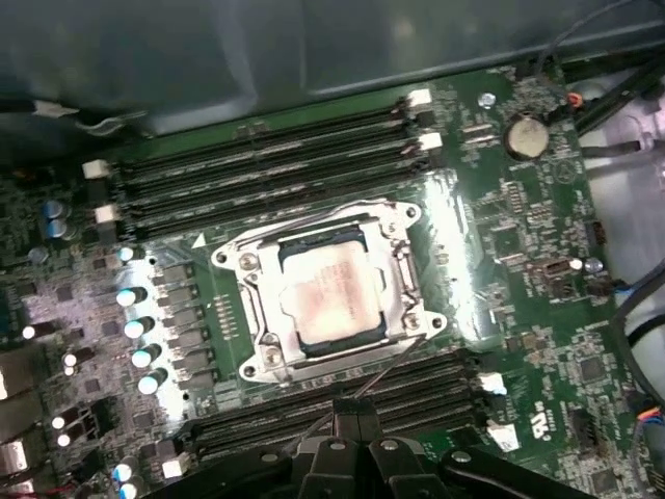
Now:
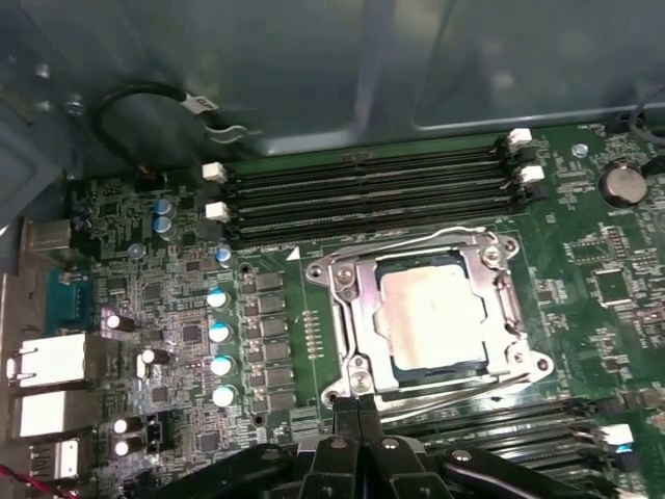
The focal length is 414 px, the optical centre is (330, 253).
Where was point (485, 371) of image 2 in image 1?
[384, 336]
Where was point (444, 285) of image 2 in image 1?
[345, 261]
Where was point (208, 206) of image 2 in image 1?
[98, 210]
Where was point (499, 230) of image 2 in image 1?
[401, 196]
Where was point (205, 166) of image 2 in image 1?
[85, 166]
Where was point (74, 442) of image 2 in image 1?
[18, 443]
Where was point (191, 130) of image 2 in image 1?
[62, 125]
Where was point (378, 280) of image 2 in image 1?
[282, 262]
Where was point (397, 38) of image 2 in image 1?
[256, 30]
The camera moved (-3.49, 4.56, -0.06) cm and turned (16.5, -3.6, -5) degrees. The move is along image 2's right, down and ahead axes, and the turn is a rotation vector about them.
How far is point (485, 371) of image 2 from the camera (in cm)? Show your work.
Same point in image 1: (384, 336)
Lens distortion: small
Without the rotation = (384, 336) rotated by (-16.5, 3.6, 5) degrees = (404, 480)
Parallax in y = 480 - 371 = 109 px
Pixels from centre = 480 - 253 = 227 px
Depth = (focal length · move down - pixels from centre · move ahead) / parallax = (414 · 4.56 - 227 · (-0.06)) / 109 = (1887.84 - (-13.62)) / 109 = 1901.46 / 109 = 17.4 cm
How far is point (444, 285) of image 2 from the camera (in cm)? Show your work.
Same point in image 1: (345, 261)
Lens distortion: small
Without the rotation = (345, 261) rotated by (-16.5, 3.6, 5) degrees = (366, 387)
Parallax in y = 387 - 285 = 102 px
Pixels from centre = 387 - 253 = 134 px
Depth = (focal length · move down - pixels from centre · move ahead) / parallax = (414 · 4.56 - 134 · (-0.06)) / 102 = (1887.84 - (-8.04)) / 102 = 1895.88 / 102 = 18.6 cm
